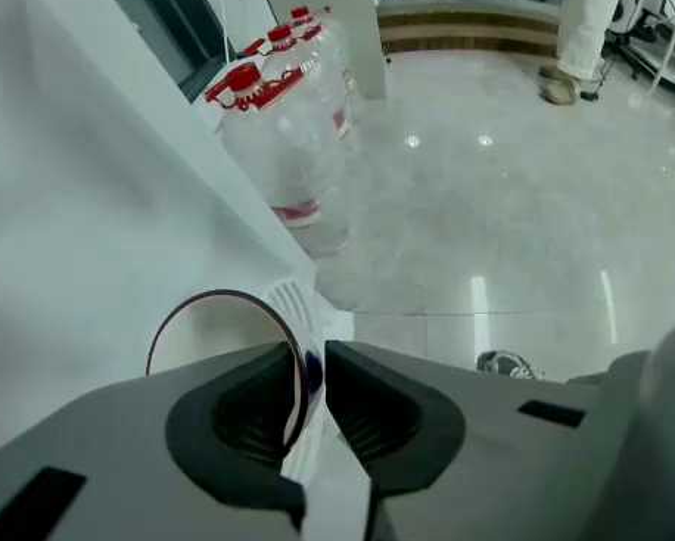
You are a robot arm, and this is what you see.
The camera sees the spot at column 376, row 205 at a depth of 0.767 m.
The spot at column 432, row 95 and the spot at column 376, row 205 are 0.813 m apart.
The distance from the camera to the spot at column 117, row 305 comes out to 0.076 m.
